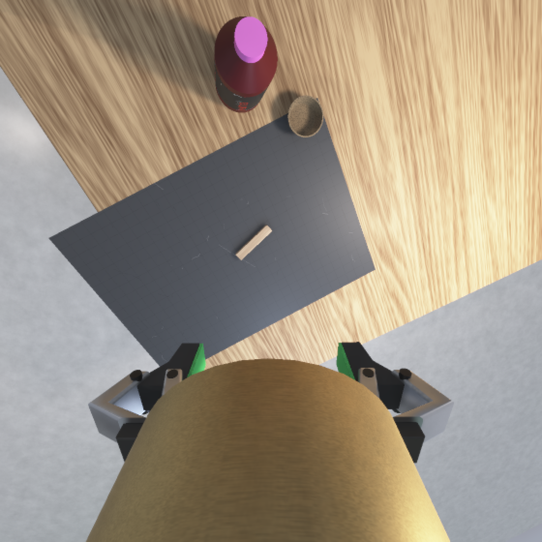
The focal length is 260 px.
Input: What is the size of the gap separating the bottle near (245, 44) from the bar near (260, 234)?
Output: 16.5 cm
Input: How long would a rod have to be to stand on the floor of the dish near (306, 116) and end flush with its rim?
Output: 1.8 cm
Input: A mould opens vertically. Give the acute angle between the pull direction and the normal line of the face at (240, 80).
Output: 53°
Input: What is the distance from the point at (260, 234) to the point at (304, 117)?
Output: 18.7 cm
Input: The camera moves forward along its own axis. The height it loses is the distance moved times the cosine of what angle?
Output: 22°
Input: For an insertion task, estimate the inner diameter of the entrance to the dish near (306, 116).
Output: 4.9 cm
